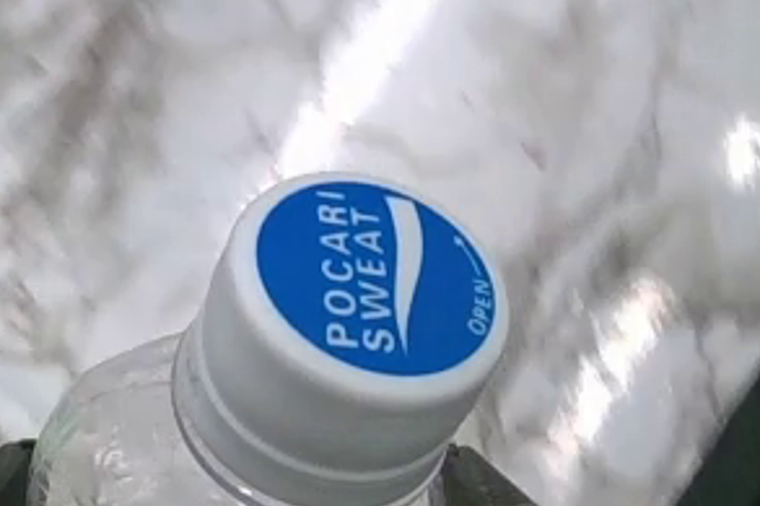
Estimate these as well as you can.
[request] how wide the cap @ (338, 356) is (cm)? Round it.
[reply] I'd put it at 3 centimetres.
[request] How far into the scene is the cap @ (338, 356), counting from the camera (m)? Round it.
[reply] The cap @ (338, 356) sits about 0.10 metres away.
